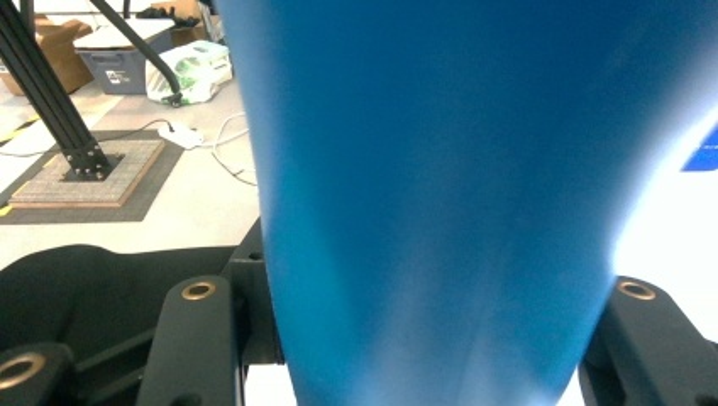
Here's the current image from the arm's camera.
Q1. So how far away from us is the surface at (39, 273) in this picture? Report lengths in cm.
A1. 34.7 cm, roughly.

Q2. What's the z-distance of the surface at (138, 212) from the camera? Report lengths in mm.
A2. The camera is 1621 mm from the surface at (138, 212).

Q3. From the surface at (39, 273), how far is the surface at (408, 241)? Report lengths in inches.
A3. About 17.1 in, straight-line.

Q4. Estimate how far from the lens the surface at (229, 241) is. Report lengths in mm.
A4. 1423 mm.

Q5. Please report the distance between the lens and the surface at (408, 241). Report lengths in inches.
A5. Roughly 1.9 in.

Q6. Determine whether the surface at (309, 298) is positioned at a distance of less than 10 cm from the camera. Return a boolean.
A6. true

